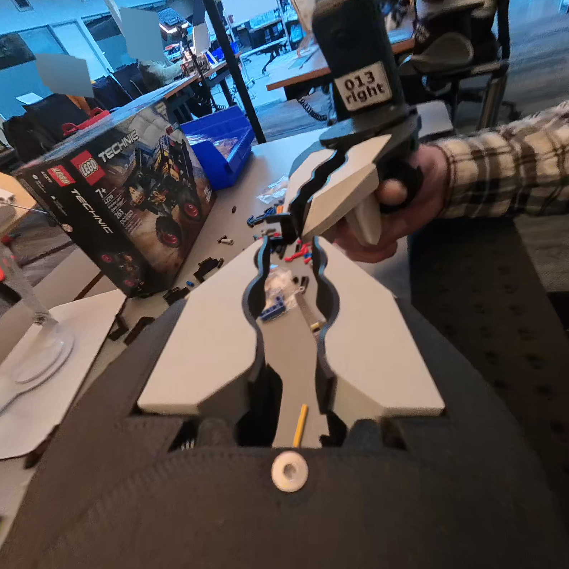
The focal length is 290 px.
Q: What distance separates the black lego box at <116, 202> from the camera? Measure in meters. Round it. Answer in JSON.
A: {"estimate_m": 0.34}
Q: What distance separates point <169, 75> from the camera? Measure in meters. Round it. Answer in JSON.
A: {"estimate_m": 3.00}
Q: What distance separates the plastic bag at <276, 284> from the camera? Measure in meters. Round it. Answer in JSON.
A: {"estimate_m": 0.35}
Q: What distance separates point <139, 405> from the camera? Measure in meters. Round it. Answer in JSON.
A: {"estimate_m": 0.07}
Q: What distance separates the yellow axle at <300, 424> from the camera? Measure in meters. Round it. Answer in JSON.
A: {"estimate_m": 0.23}
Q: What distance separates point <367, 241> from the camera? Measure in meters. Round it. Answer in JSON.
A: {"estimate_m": 0.20}
